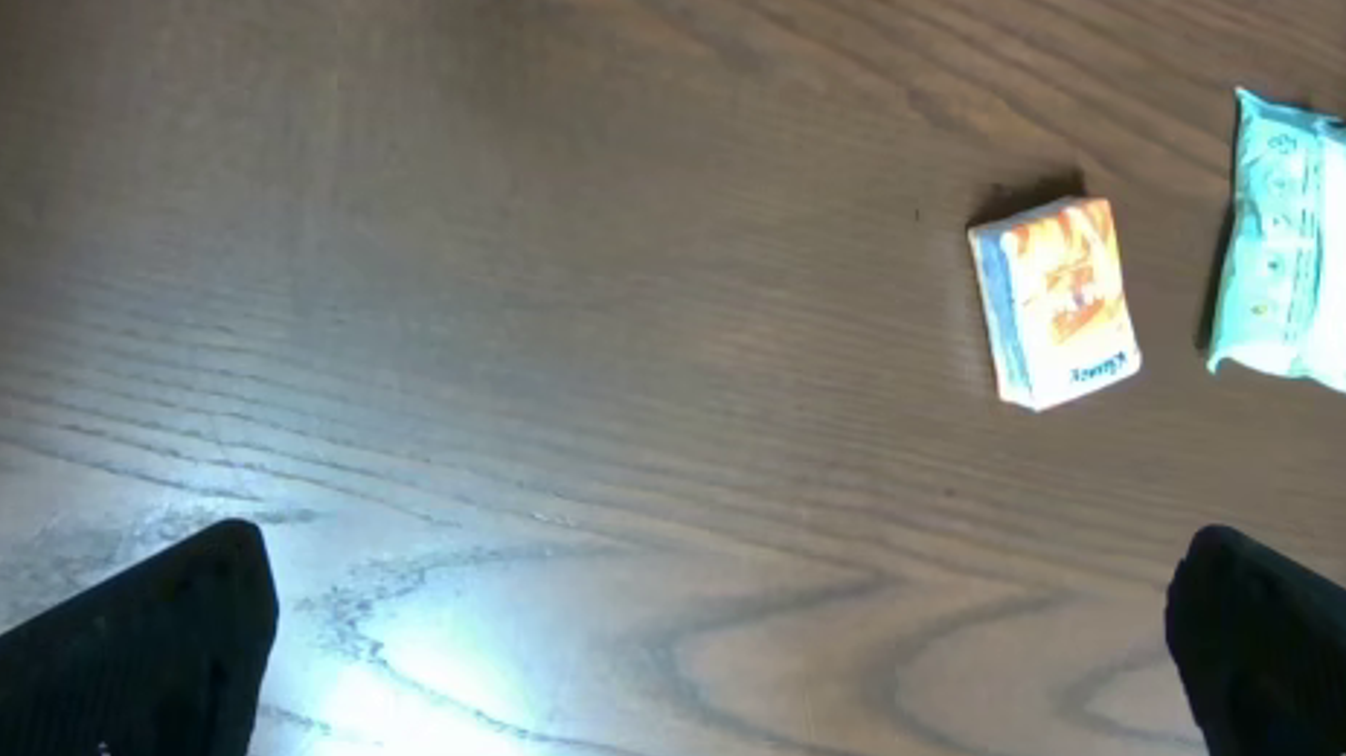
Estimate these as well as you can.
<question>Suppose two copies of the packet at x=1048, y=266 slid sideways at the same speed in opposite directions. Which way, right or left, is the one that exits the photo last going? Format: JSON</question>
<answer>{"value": "left"}</answer>
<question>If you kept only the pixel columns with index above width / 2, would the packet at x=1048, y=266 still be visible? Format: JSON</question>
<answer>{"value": "yes"}</answer>
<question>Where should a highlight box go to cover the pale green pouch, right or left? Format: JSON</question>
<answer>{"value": "right"}</answer>
